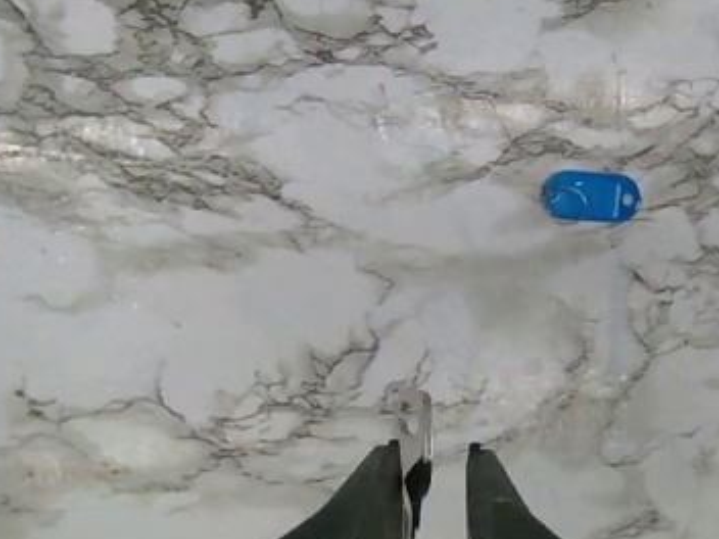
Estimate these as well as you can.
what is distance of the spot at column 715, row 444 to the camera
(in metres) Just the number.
0.395
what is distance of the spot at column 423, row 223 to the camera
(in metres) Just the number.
0.359
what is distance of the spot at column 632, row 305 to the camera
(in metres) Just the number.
0.379
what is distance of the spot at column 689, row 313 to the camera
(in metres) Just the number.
0.385
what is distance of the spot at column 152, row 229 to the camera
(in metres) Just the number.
0.342
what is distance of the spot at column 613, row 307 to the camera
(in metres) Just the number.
0.378
